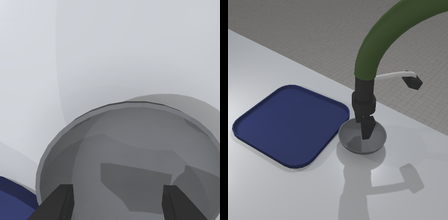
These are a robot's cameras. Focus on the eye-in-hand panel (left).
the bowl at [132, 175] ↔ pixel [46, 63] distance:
11.5 cm
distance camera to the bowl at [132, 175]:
21.6 cm
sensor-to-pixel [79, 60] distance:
18.4 cm
